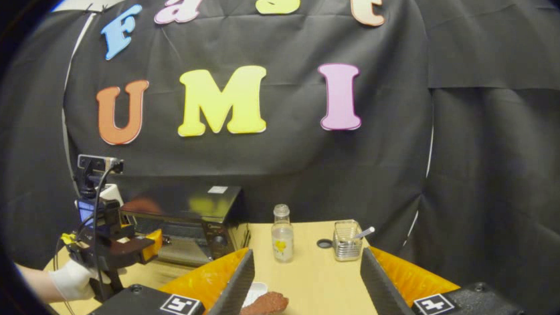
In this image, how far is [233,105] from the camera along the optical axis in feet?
2.65

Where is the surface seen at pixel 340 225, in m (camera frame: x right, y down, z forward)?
(0.180, 0.232, 0.598)

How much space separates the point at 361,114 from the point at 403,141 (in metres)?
0.23

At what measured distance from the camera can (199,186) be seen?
65.8cm

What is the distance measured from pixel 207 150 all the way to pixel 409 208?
96.8 centimetres

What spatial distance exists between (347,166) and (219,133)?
1.760 ft

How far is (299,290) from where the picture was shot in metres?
0.42

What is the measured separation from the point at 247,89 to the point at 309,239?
2.183ft

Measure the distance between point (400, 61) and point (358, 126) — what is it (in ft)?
1.36

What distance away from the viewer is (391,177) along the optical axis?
829 millimetres

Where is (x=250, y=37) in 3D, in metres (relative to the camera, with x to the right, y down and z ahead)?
(-0.136, -0.566, 0.755)

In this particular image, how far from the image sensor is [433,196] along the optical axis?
0.75 m

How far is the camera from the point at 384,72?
30.07 inches

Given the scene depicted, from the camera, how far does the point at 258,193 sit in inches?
33.46

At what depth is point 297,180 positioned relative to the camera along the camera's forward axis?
2.763ft

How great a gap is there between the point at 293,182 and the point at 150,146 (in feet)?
2.07

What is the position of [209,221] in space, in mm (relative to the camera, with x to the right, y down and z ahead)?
(-164, 163, 449)

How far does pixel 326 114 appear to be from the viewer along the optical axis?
794 mm
